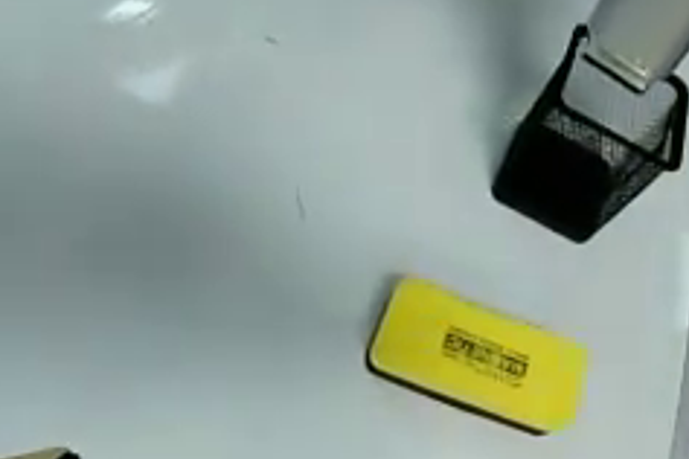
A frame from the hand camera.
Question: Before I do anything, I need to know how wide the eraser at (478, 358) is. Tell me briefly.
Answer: 0.053 m or so.

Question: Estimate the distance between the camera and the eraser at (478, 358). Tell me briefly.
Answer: Estimated at 0.300 m.

